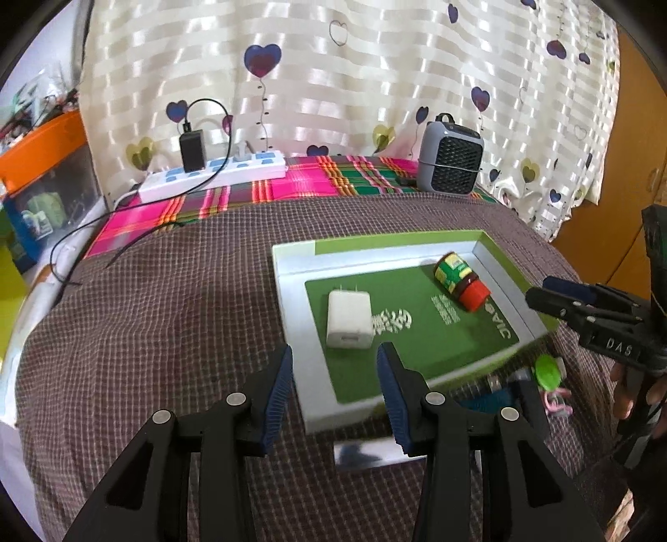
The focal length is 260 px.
Destination is the white plug charger at (x=349, y=319). Moving the white power strip at (x=236, y=171) there: closer to the camera or farther from the camera?
Answer: closer
Is the white plug charger at (x=349, y=319) narrow enough to grasp if the fingers open to 1.6 centimetres? Answer yes or no.
Answer: no
Tell me whether the white power strip at (x=236, y=171) is left or right of the red lid at (x=475, y=296) in the image.
Answer: left
